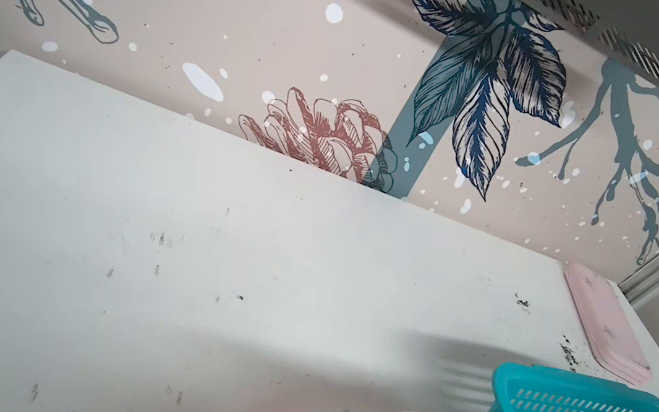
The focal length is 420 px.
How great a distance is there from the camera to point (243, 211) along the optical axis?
51.3 cm

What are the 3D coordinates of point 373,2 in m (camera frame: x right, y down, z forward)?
(0.058, -0.245, 0.532)

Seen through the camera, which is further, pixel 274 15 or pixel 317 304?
pixel 274 15

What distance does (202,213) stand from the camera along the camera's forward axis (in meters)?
0.48

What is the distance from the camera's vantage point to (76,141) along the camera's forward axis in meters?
0.46

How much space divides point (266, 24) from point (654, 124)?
62.8 centimetres

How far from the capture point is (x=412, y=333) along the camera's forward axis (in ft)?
1.66

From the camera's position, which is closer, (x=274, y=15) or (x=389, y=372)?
(x=389, y=372)

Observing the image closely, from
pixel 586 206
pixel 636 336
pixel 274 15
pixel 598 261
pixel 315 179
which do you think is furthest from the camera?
pixel 598 261

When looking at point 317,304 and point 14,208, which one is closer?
point 14,208

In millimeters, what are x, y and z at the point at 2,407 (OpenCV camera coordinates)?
(-219, 126, 283)

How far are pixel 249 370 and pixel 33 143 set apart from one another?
316 mm

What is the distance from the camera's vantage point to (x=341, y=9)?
1.754ft

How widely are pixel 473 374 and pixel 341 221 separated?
0.804 feet

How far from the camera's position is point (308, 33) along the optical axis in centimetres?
54.9

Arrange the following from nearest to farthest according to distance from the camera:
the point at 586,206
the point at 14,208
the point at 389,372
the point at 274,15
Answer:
the point at 14,208
the point at 389,372
the point at 274,15
the point at 586,206

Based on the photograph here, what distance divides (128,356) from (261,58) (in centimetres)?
38.1

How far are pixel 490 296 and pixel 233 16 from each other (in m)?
0.52

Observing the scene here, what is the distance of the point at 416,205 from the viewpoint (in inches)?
28.86

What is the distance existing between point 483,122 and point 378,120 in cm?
16.6

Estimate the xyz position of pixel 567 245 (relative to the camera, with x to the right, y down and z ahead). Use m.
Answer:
(0.470, 0.071, 0.821)

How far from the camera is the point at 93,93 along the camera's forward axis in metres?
0.53

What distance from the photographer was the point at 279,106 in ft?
1.99
